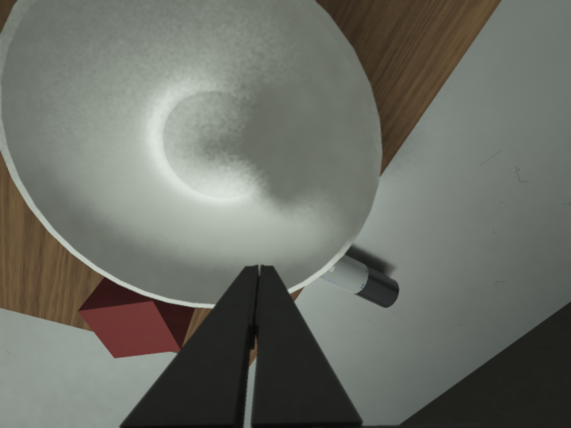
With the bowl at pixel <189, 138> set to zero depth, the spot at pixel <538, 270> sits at 0.056 m.
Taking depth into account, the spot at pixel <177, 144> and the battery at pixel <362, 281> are 0.135 m apart.
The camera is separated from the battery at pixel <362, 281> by 0.176 m.
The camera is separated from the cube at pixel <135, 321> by 0.157 m.
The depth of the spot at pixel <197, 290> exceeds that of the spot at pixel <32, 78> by 0.050 m.
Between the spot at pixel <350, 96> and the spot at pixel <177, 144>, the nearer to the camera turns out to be the spot at pixel <350, 96>.
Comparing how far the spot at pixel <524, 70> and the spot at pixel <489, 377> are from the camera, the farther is the spot at pixel <489, 377>.
